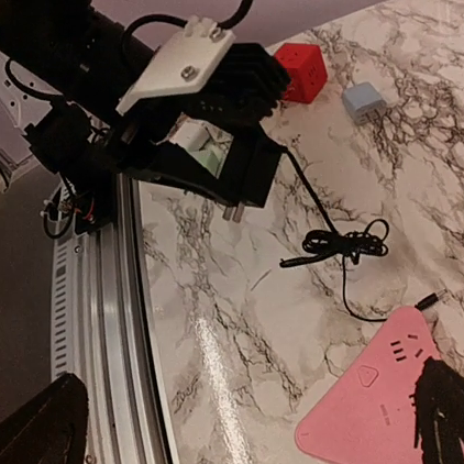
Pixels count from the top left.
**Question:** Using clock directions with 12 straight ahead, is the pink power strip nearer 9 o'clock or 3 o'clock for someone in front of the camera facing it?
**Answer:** 9 o'clock

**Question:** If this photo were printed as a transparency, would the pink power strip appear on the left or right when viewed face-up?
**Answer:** right

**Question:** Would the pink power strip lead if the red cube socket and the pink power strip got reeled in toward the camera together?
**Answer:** yes

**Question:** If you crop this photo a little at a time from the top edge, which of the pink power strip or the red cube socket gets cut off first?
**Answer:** the red cube socket

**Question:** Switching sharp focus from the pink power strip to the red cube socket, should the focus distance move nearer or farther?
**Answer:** farther

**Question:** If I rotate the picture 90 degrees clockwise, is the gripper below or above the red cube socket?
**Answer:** above

